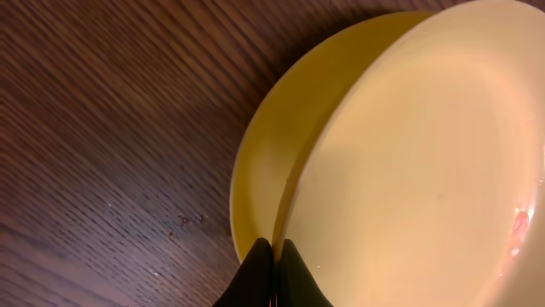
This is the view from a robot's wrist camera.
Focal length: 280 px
What's the distance to the surface at (521,140) from the camera position?
[A] 14.8 centimeters
[B] 7.0 centimeters
[A]
Is it the surface at (178,53) or the surface at (255,278) that's farther from the camera?
[A] the surface at (178,53)
[B] the surface at (255,278)
[A]
Judge whether the surface at (232,65) lies more than 10 centimeters away from the camera.
[A] No
[B] Yes
[B]
distance the surface at (255,278) and the surface at (521,140)
[A] 9.3 centimeters
[B] 16.5 centimeters
[B]
Can you tell me which is farther away, the surface at (107,112) or the surface at (198,279)?
[A] the surface at (107,112)
[B] the surface at (198,279)
[B]
Checking: how far is the surface at (137,179) from my camera right now?
[A] 136.5 centimeters
[B] 65.5 centimeters
[C] 15.1 centimeters
[D] 31.4 centimeters
[C]
how far apart the surface at (107,112) and the surface at (232,65)
[A] 1.7 centimeters
[B] 6.9 centimeters
[C] 3.4 centimeters
[B]
Any idea how far the surface at (198,279) is from the surface at (178,53)?
[A] 13.1 centimeters
[B] 19.1 centimeters
[A]
